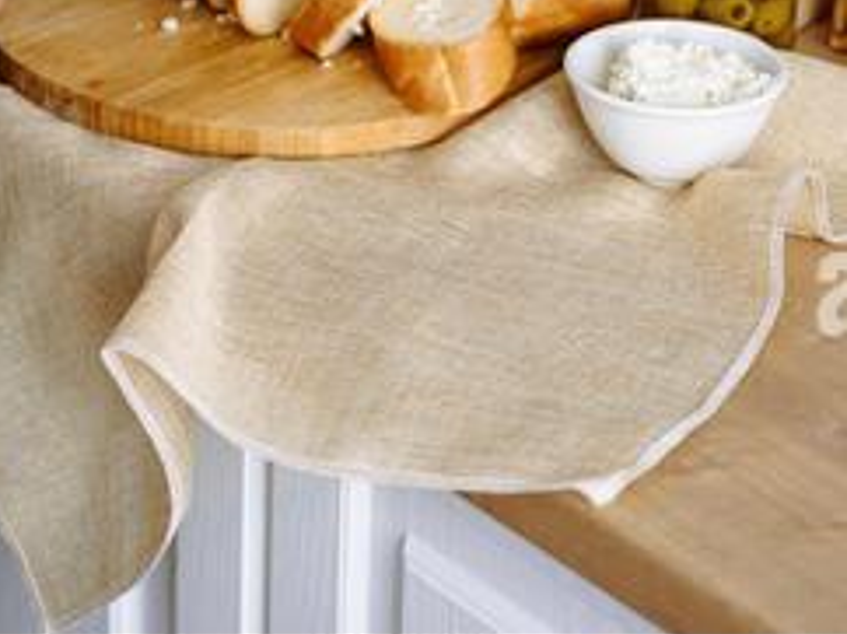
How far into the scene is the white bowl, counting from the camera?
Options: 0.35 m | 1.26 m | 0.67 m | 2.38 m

2.38 m

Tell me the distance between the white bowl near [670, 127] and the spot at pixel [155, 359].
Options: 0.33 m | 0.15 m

0.33 m

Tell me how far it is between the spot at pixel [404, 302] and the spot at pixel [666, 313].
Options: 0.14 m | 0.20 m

0.14 m

